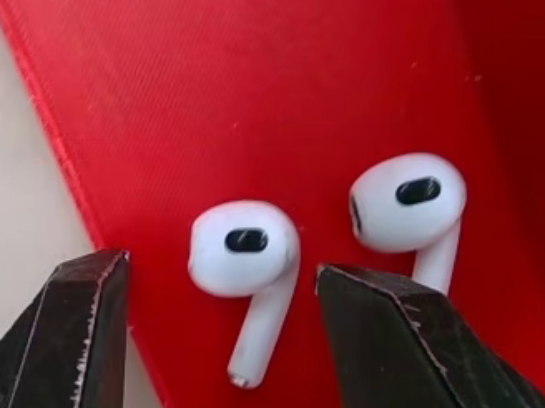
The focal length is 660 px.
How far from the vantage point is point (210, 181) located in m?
0.111

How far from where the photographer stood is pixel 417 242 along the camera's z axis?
0.352 ft

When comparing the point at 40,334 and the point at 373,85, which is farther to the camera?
the point at 373,85

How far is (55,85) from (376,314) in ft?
0.205

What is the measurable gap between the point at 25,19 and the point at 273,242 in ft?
0.176

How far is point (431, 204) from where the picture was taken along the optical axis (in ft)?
0.340

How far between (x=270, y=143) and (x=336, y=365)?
0.038 metres

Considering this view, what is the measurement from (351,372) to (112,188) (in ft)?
0.159

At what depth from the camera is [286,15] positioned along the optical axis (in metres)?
0.112

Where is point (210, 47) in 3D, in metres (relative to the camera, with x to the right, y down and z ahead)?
(-0.010, -0.026, 0.110)

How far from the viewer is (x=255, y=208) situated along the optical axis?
0.344 feet

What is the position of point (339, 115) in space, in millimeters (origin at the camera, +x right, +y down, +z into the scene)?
(11, -15, 116)

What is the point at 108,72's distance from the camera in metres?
0.107

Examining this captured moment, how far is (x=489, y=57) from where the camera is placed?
4.57 inches

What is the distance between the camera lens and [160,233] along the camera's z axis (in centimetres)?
11.0

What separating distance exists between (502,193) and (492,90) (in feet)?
0.060

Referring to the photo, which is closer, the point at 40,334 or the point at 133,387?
the point at 40,334

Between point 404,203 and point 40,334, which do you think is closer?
point 40,334

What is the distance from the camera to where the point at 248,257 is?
0.101 metres

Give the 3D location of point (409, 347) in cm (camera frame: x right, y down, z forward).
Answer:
(1.5, 1.6, 7.4)
